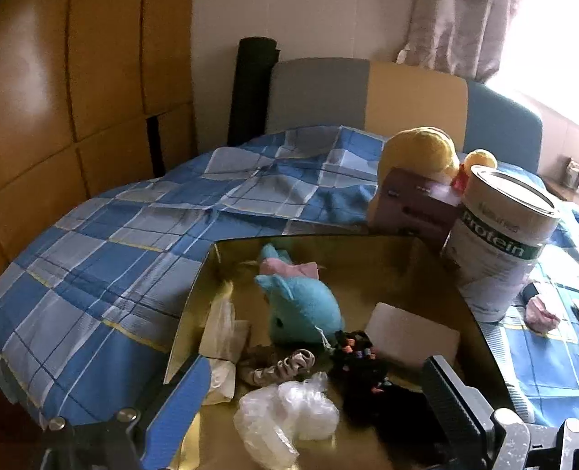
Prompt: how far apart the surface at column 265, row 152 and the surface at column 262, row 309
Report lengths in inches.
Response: 23 inches

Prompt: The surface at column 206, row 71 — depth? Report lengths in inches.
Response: 48 inches

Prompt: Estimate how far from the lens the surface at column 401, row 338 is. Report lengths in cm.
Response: 24 centimetres

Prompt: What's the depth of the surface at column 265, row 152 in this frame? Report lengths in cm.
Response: 79 centimetres

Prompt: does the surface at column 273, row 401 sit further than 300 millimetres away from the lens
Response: no

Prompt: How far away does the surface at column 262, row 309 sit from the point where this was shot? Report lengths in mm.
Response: 312 millimetres

